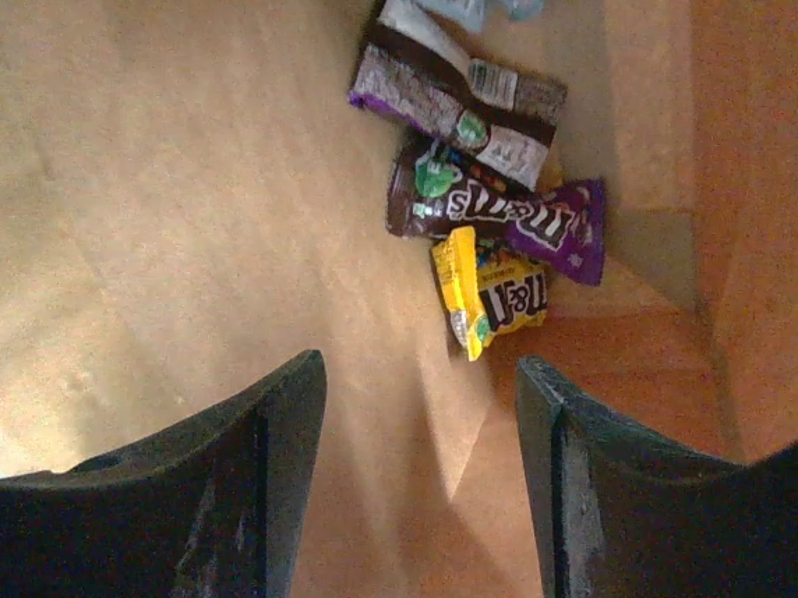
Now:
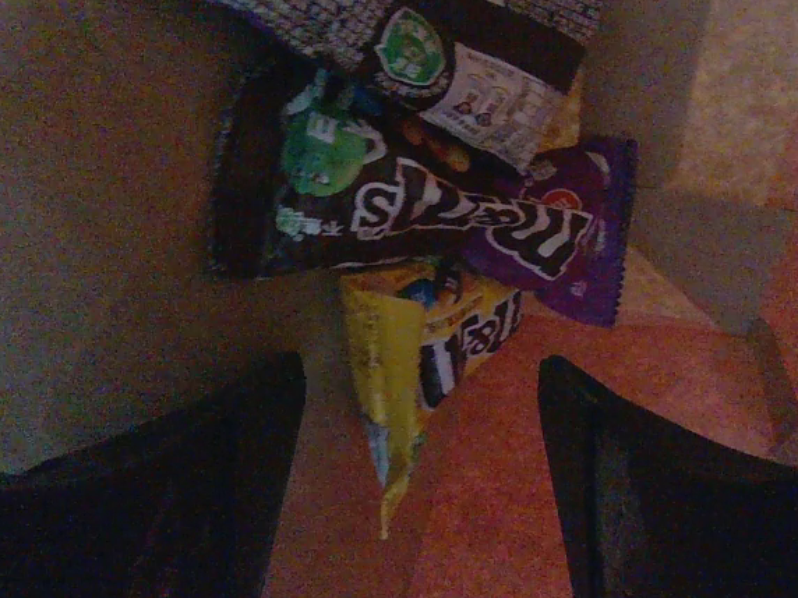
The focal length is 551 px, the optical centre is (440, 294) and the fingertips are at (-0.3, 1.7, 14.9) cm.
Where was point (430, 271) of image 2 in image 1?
[484, 250]
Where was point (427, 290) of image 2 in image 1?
[480, 257]
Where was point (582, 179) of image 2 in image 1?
[570, 198]
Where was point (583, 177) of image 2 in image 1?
[571, 197]
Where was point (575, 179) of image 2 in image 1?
[566, 198]
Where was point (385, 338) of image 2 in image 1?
[458, 256]
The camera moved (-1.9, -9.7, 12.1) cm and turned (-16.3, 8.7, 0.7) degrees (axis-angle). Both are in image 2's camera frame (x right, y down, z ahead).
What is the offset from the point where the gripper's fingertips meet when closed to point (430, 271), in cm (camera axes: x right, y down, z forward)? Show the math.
Match in image 1: (484, 250)
Lens distortion: small
Corrected for the turn = (484, 250) rotated by (16.3, -8.7, -0.7) degrees = (398, 84)
Disparity in y = 84 - 271 = -187 px
Pixels from centre = 84 - 294 = -210 px
Depth = (focal length * move down - pixels from centre * move ahead) / disparity = (551 * (-9.7) - (-210) * 12.1) / (-187) = (-5344.7 - (-2541)) / (-187) = -2803.7 / (-187) = 15.0 cm
Right of the camera = (x - centre x) * depth / focal length = (430 - 440) * 15.0 / 551 = -0.3 cm
Down from the camera = (y - centre y) * depth / focal length = (271 - 294) * 15.0 / 551 = -0.6 cm
From the fingertips = (right, down, depth) - fingertips = (-0.3, -0.6, 15.0) - (-0.3, 1.7, 14.9) = (0.0, -2.3, 0.1) cm
Between the fingers? no
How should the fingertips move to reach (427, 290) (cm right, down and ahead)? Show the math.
Match in image 1: (480, 257)
Lens distortion: small
Corrected for the turn = (480, 257) rotated by (16.3, -8.7, -0.7) degrees = (394, 92)
Disparity in y = 92 - 290 = -198 px
Pixels from centre = 92 - 294 = -202 px
Depth = (focal length * move down - pixels from centre * move ahead) / disparity = (551 * (-9.7) - (-202) * 12.1) / (-198) = (-5344.7 - (-2444.2)) / (-198) = -2900.5 / (-198) = 14.6 cm
Right of the camera = (x - centre x) * depth / focal length = (427 - 440) * 14.6 / 551 = -0.3 cm
Down from the camera = (y - centre y) * depth / focal length = (290 - 294) * 14.6 / 551 = -0.1 cm
From the fingertips = (right, down, depth) - fingertips = (-0.3, -0.1, 14.6) - (-0.3, 1.7, 14.9) = (0.0, -1.8, -0.3) cm
Between the fingers? maybe
